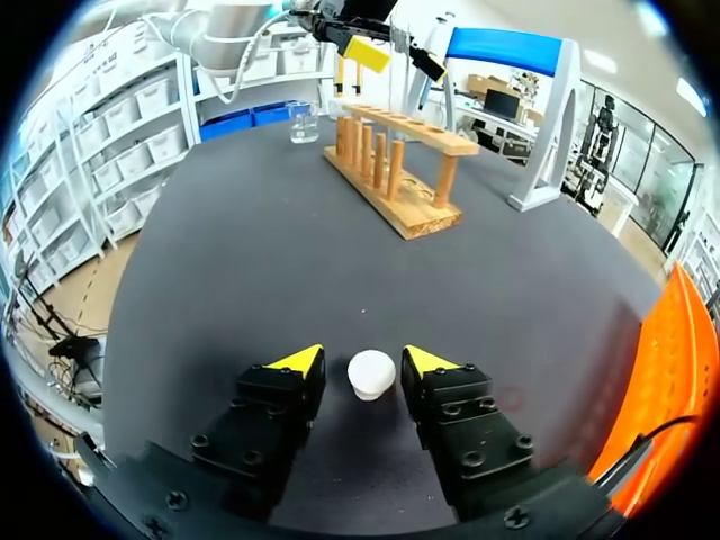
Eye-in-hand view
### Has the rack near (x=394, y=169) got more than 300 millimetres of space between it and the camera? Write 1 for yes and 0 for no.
0

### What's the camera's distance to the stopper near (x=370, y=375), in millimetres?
96 millimetres

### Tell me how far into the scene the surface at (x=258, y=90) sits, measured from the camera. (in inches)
64.3 inches

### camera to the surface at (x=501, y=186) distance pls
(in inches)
12.2 inches

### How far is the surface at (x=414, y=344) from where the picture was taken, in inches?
5.3 inches

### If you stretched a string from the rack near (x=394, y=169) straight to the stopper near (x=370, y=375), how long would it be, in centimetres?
17.4 centimetres

